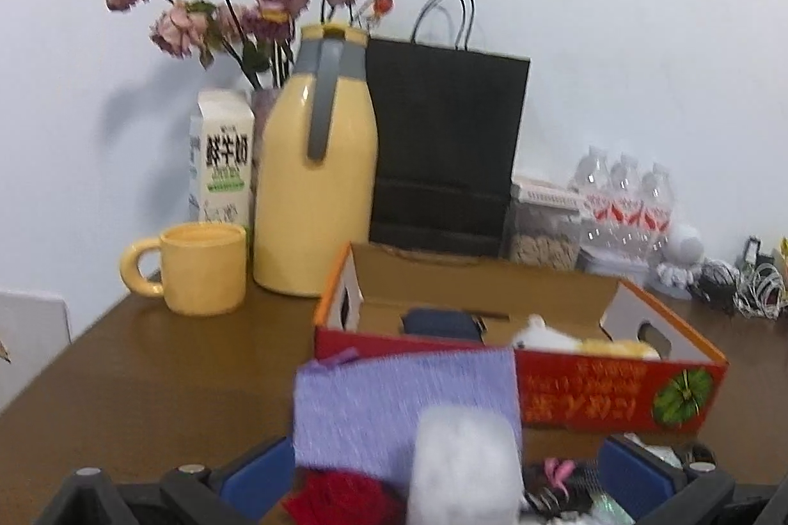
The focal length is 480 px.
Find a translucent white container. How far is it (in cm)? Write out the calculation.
Position in the image: (460, 490)
Endpoints: (409, 484), (523, 497)
Apparent size = √((523 - 409)² + (497 - 484)²) = 115 px
True size ≈ 4.4 cm
Distance from the camera = focal length × true size / apparent size = 480 × 4.4 / 115 = 18.4 cm
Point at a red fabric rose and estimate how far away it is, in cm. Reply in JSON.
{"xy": [345, 512], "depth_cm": 21.0}
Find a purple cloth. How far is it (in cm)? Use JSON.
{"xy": [387, 400], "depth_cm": 27.8}
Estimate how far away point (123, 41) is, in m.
0.57
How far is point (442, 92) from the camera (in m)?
0.60
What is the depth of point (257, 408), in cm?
32.3
